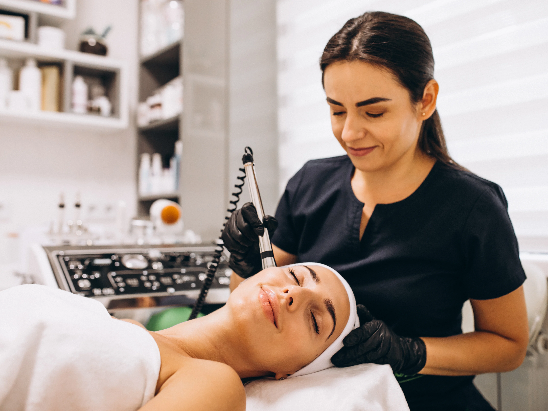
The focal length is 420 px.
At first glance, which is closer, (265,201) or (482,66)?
(482,66)

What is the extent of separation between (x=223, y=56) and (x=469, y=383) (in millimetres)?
1886

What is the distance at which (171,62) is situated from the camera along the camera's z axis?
294 centimetres

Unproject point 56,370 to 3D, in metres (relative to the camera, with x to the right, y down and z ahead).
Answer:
(-0.34, 0.26, 0.65)

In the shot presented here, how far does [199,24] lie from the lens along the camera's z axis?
2.36 meters

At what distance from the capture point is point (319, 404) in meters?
0.78

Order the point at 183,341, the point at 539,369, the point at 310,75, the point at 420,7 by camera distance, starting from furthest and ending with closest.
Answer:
the point at 310,75, the point at 420,7, the point at 539,369, the point at 183,341

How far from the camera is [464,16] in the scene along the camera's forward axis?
1.56 metres

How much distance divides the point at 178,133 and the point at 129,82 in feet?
1.52

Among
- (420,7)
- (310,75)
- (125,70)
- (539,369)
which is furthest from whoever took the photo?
(125,70)

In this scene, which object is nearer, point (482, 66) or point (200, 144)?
point (482, 66)

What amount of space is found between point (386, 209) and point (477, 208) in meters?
0.22

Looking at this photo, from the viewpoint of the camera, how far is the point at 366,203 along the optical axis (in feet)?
3.86

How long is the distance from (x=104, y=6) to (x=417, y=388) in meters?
2.88

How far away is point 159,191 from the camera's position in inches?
104

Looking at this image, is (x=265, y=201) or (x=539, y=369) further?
(x=265, y=201)

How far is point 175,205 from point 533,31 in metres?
1.65

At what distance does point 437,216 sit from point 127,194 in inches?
89.4

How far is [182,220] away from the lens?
241 centimetres

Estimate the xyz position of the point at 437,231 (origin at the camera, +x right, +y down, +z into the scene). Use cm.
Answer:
(41, 6, 105)

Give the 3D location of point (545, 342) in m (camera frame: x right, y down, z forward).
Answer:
(0.88, 0.45, 1.35)

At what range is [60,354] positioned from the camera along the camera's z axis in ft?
2.18

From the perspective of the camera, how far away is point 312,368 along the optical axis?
946 mm
